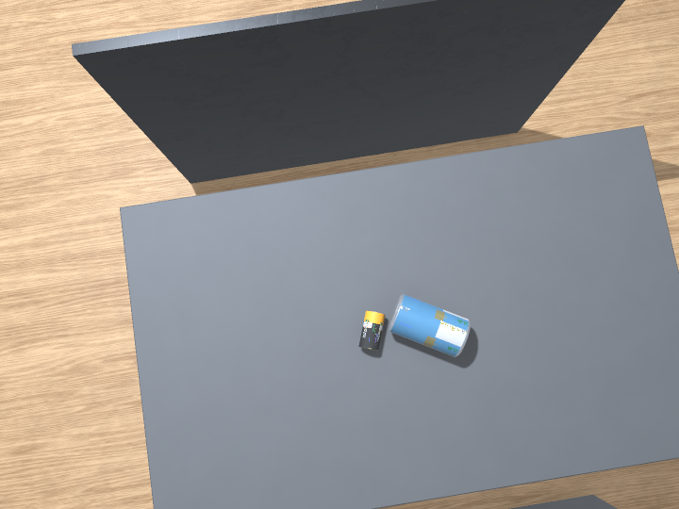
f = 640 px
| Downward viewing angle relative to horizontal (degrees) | 82 |
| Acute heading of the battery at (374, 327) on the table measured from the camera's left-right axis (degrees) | 78 |
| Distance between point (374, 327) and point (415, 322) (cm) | 7 |
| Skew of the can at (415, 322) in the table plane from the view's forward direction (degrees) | 67 |
